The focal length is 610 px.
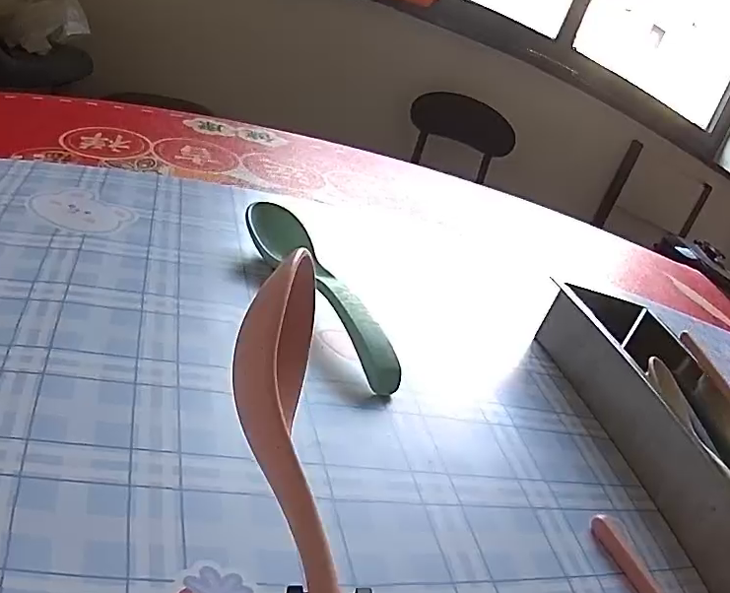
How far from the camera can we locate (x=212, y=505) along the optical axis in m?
0.173

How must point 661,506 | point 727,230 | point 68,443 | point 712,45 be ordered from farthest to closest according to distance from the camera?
1. point 727,230
2. point 712,45
3. point 661,506
4. point 68,443

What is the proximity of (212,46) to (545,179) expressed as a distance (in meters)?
0.882

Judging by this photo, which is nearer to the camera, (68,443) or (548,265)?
(68,443)

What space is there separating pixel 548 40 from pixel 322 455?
5.089 ft

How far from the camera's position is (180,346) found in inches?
9.40

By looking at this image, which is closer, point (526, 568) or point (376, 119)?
point (526, 568)

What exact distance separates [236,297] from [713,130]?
6.465 ft

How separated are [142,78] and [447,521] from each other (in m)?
1.213

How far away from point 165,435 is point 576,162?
154.8 centimetres

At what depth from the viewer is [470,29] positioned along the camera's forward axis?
1.299 metres

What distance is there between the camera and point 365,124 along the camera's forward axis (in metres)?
1.358

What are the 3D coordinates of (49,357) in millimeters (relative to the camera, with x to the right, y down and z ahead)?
(-118, 18, 206)

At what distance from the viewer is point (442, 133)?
1.341m

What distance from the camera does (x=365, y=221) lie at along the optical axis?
17.59 inches

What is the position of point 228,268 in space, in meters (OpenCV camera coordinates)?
(-0.070, -0.016, 0.311)

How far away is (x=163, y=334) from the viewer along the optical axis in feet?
0.794

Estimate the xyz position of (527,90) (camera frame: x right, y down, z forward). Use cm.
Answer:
(39.6, -52.5, 140.9)

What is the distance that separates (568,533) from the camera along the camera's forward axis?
0.219 metres

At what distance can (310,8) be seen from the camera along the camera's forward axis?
3.929 ft

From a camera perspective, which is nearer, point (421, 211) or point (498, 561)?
point (498, 561)

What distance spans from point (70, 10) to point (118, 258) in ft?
2.801

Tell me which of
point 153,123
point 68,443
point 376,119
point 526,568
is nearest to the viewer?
point 68,443
